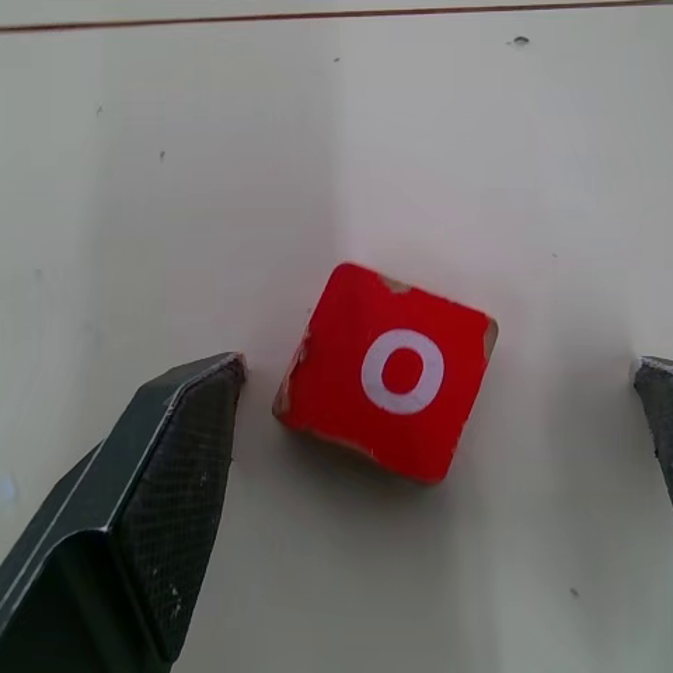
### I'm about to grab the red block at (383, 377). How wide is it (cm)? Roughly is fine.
3

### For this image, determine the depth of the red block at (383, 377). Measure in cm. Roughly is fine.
9

